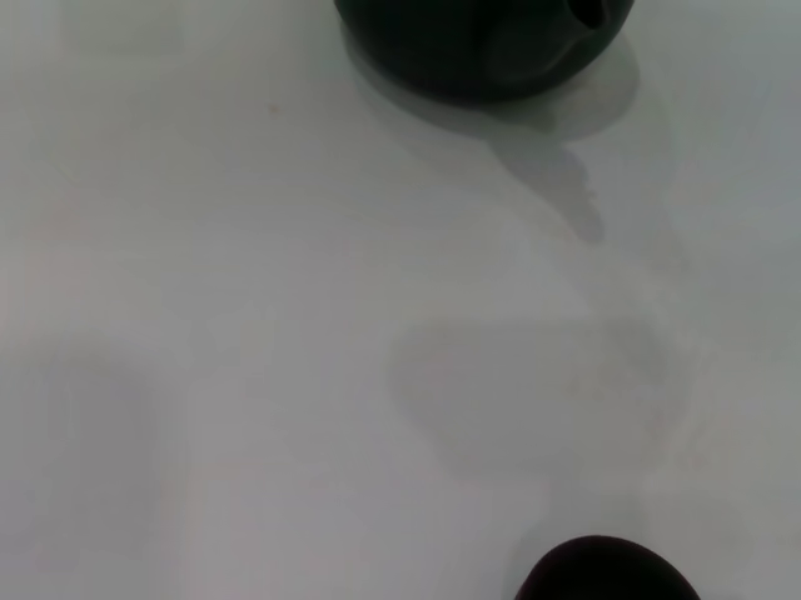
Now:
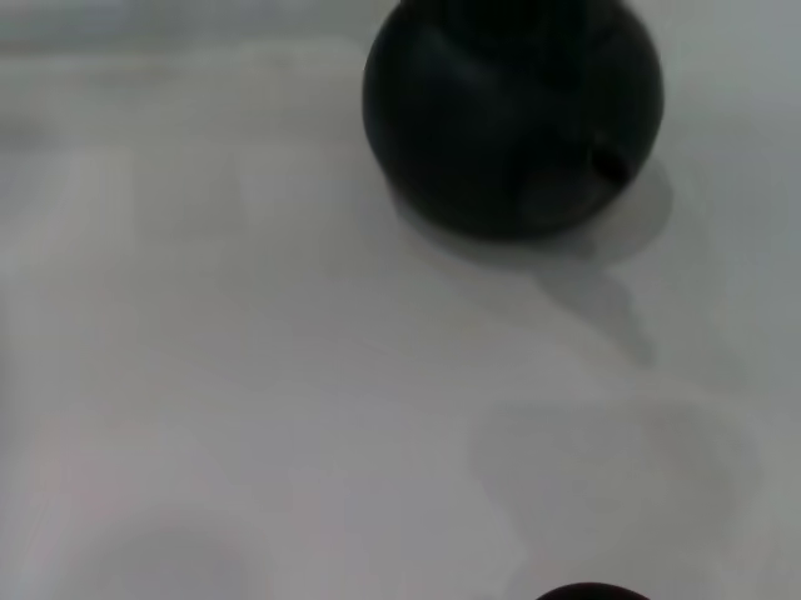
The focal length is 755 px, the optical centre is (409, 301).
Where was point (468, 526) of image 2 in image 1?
[401, 381]
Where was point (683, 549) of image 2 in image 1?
[612, 417]
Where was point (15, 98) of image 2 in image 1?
out of view
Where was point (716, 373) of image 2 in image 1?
[662, 255]
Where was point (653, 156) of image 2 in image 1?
[624, 37]
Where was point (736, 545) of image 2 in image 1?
[663, 417]
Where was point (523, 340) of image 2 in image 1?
[474, 207]
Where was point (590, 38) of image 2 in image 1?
out of view
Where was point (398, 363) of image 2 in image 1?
[342, 217]
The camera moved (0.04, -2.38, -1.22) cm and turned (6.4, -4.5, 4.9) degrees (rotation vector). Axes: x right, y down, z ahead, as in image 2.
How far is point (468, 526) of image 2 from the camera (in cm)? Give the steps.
In image 1: (401, 381)
Lens distortion: small
With the camera's turn undone = (401, 381) rotated by (-6.4, 4.5, -4.9) degrees = (471, 466)
Disparity in y = 466 - 526 = -60 px
Pixels from centre = 466 - 301 = 165 px
Depth = (focal length × move down - pixels from centre × move ahead) / disparity = (755 × (-2.38) - 165 × (-1.22)) / (-60) = (-1796.9 - (-201.3)) / (-60) = -1595.6 / (-60) = 26.6 cm
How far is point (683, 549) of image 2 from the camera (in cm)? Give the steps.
In image 1: (612, 417)
Lens distortion: small
With the camera's turn undone = (612, 417) rotated by (-6.4, 4.5, -4.9) degrees = (696, 488)
Disparity in y = 488 - 549 = -61 px
Pixels from centre = 488 - 301 = 187 px
Depth = (focal length × move down - pixels from centre × move ahead) / disparity = (755 × (-2.38) - 187 × (-1.22)) / (-61) = (-1796.9 - (-228.14)) / (-61) = -1568.76 / (-61) = 25.7 cm
